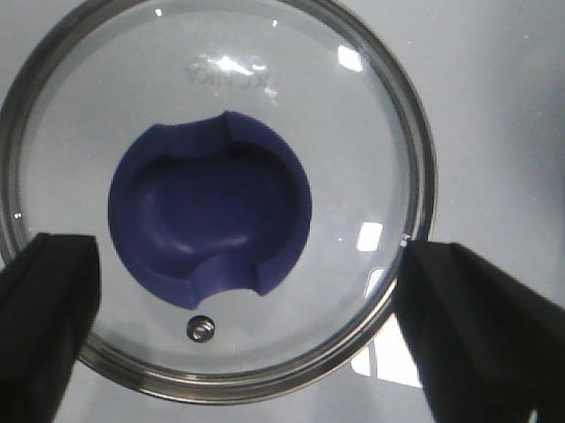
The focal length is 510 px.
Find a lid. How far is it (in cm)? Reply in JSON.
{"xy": [212, 120], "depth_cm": 15.5}
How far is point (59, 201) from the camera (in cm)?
20.8
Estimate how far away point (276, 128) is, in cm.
20.8
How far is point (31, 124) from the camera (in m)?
0.207
